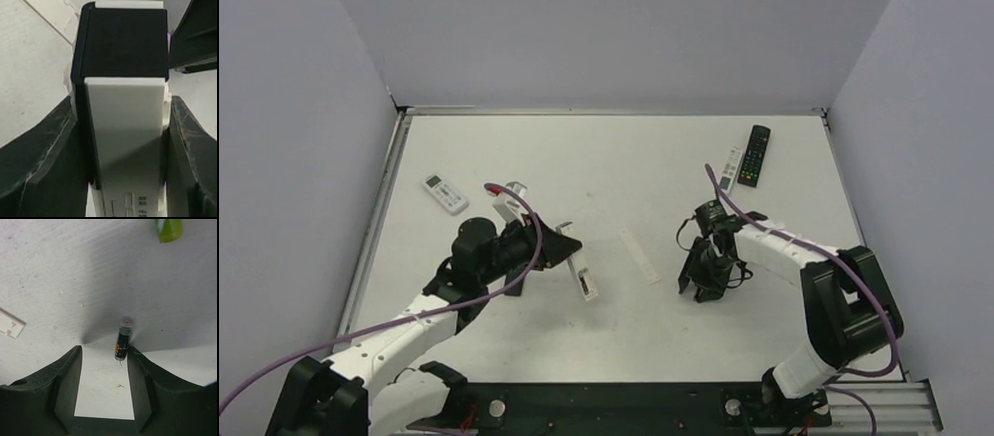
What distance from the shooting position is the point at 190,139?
10.2 centimetres

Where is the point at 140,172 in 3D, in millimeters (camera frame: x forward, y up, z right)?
(130, -18, 9)

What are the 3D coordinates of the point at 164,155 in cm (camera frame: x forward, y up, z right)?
(12.4, -1.3, 1.6)

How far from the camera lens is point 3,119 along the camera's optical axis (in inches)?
12.06

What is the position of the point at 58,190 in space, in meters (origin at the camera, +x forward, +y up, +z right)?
(0.093, -0.016, -0.010)

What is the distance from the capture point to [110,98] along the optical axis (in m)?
0.10

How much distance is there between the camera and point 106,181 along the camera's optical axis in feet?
0.45

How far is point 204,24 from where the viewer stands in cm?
36.7

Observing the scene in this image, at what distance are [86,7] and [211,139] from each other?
4.6 cm

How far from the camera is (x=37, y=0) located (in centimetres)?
33.8

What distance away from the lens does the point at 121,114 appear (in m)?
0.11

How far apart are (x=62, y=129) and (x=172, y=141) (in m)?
0.03

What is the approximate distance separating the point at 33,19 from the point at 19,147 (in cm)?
24.9

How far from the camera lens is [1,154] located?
0.316 feet

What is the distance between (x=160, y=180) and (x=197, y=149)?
0.04 metres

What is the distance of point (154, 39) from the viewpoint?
0.11 m
